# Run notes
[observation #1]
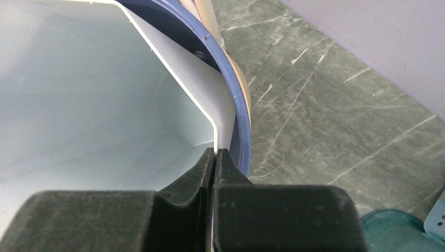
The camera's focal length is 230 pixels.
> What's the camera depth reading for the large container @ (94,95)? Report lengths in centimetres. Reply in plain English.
The depth is 25.0 cm.
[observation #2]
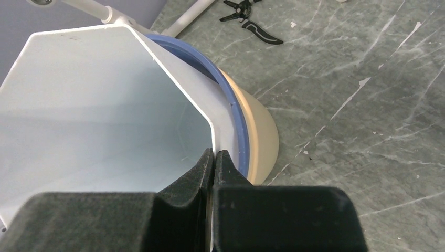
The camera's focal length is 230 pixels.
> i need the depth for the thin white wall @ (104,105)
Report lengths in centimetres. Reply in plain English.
Around 26.4 cm.
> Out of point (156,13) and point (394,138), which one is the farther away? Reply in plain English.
It's point (156,13).
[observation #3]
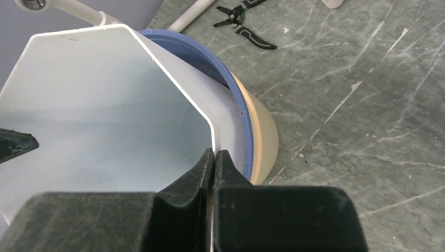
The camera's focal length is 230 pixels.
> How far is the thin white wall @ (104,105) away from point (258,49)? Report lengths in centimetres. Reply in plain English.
They're about 34.1 cm apart.
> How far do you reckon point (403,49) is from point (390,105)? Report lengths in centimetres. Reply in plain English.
Around 10.0 cm, point to point.
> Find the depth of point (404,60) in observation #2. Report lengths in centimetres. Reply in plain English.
It's roughly 38.4 cm from the lens.
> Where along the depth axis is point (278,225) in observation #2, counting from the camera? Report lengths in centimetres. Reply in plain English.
3.0 cm or so.
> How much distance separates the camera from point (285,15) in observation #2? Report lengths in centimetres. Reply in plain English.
It's about 46.9 cm away.
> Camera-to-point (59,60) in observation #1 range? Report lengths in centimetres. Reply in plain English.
19.7 cm or so.
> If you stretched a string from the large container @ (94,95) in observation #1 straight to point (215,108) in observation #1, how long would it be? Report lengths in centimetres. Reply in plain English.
About 17.3 cm.
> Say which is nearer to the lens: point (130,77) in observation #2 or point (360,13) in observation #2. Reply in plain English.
Point (130,77) in observation #2.
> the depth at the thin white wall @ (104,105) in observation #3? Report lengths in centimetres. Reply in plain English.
26.2 cm.
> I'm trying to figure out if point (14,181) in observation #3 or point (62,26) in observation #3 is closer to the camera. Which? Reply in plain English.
Pretty sure it's point (14,181) in observation #3.
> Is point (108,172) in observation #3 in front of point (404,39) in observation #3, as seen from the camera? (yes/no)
yes
